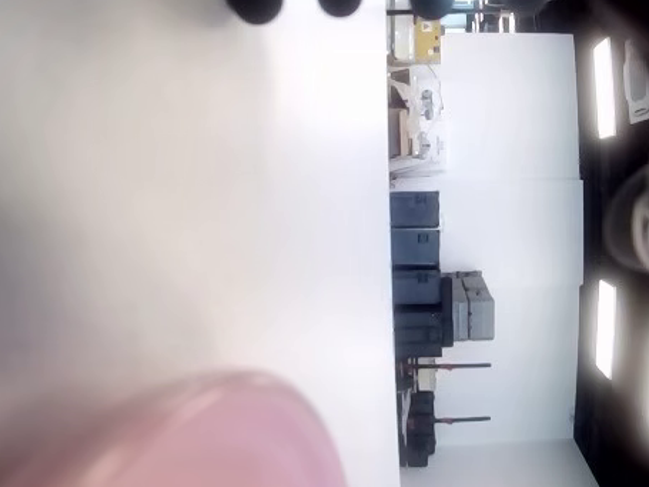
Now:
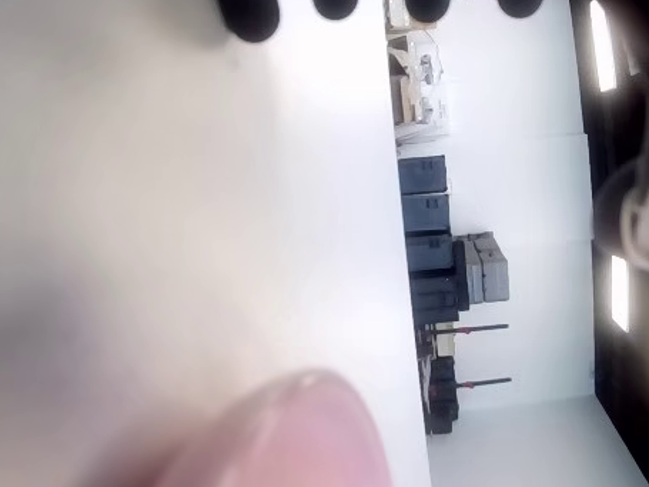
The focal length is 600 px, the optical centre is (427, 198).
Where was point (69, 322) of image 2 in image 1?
out of view
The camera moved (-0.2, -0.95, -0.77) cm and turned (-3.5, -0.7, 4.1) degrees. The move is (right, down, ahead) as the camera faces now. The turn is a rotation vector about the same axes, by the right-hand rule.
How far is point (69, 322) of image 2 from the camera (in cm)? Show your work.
Match in image 1: out of view, so can't triangulate
Estimated depth ≈ 5.6 cm
